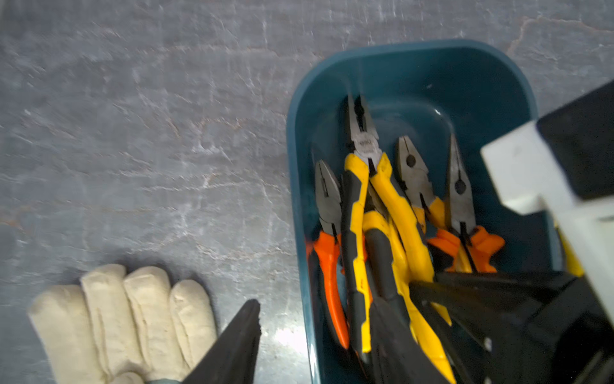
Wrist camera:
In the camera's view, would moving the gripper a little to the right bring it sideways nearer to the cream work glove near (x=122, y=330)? no
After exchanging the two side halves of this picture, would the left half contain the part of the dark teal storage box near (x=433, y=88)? yes
